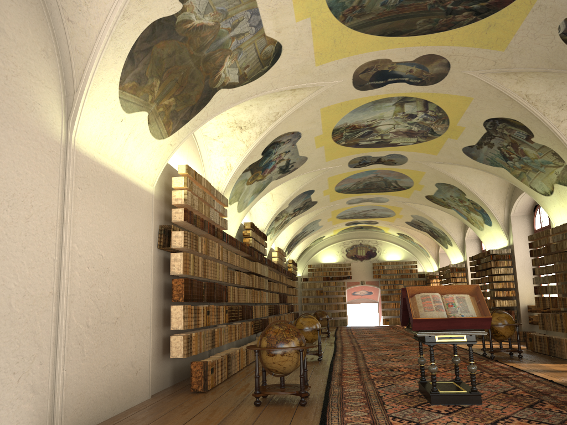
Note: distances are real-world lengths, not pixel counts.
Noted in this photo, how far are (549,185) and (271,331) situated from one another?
456 inches

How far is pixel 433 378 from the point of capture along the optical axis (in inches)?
320

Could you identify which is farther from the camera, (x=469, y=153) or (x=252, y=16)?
(x=469, y=153)

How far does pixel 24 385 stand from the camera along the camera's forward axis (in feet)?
19.4

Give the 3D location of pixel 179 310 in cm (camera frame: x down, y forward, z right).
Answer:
(183, 1015, -215)

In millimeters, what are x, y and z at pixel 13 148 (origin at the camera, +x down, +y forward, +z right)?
(-887, 5902, -3252)

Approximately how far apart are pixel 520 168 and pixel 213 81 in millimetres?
11357

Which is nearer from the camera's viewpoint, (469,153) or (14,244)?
(14,244)

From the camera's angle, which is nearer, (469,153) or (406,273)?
(469,153)

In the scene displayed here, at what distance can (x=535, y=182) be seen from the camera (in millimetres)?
16338

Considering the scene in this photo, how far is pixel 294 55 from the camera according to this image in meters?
10.7

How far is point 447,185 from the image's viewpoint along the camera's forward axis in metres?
21.8

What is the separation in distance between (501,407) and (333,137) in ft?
35.3

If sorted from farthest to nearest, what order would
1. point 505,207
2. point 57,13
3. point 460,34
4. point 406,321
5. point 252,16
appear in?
point 505,207 → point 460,34 → point 406,321 → point 252,16 → point 57,13

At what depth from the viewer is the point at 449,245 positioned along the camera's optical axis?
3070 centimetres

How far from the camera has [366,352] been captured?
1685cm

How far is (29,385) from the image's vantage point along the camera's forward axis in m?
6.01

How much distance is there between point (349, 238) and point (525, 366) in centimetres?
2702

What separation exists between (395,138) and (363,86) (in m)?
4.74

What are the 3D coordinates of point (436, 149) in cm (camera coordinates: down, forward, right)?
(-269, 1814, 564)

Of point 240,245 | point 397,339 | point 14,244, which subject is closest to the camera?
point 14,244

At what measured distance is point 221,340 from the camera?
13000 millimetres

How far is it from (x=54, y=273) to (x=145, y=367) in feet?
11.3
